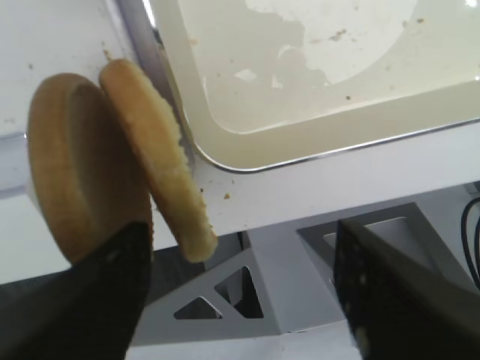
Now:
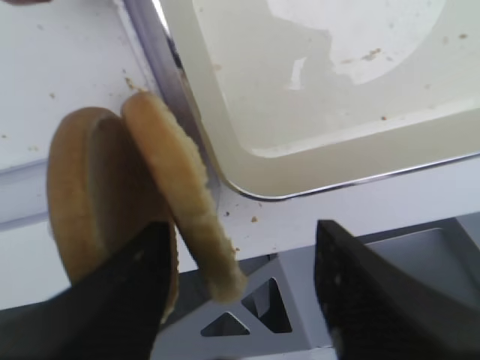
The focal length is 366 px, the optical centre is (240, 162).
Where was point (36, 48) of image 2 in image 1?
[15, 17]
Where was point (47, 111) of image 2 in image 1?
[24, 81]
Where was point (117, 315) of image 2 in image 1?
on the gripper
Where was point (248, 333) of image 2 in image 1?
[220, 317]
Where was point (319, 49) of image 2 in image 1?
[289, 29]
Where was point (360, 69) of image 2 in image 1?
[327, 50]
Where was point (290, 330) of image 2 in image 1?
[261, 316]
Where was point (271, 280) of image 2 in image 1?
[244, 268]
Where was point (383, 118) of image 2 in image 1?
[348, 98]
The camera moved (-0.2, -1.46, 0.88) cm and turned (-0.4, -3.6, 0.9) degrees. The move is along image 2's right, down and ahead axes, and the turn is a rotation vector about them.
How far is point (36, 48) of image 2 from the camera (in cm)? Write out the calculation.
In image 1: (15, 17)
Lens distortion: small
With the camera's turn undone = (15, 17) rotated by (0.4, 3.6, -0.9) degrees = (43, 23)
Parallax in y = 23 - 48 = -25 px
Pixels from centre = 23 - 162 = -139 px
Depth = (focal length · move down - pixels from centre · move ahead) / parallax = (366 · (-1.46) - (-139) · 0.88) / (-25) = (-534.36 - (-122.32)) / (-25) = -412.04 / (-25) = 16.5 cm
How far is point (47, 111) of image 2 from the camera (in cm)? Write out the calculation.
In image 1: (24, 81)
Lens distortion: small
With the camera's turn undone = (24, 81) rotated by (0.4, 3.6, -0.9) degrees = (52, 84)
Parallax in y = 84 - 111 = -27 px
Pixels from centre = 84 - 162 = -78 px
Depth = (focal length · move down - pixels from centre · move ahead) / parallax = (366 · (-1.46) - (-78) · 0.88) / (-27) = (-534.36 - (-68.64)) / (-27) = -465.72 / (-27) = 17.2 cm
